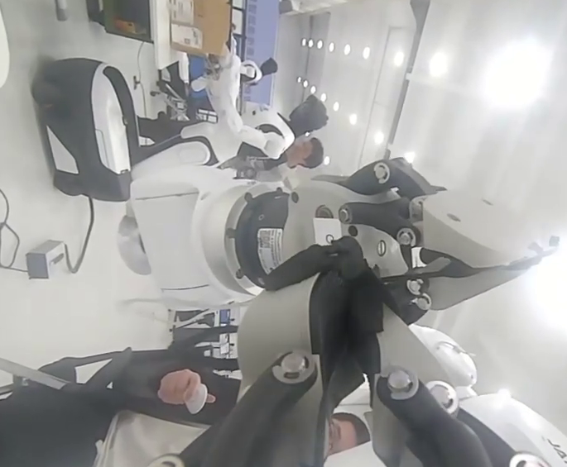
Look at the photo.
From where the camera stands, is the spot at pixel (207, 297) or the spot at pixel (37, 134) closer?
The spot at pixel (207, 297)

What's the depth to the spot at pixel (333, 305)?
0.4 feet

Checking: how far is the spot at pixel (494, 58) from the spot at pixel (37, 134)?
17.1 feet

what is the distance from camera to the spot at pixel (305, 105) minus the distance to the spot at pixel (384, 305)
7.2 feet

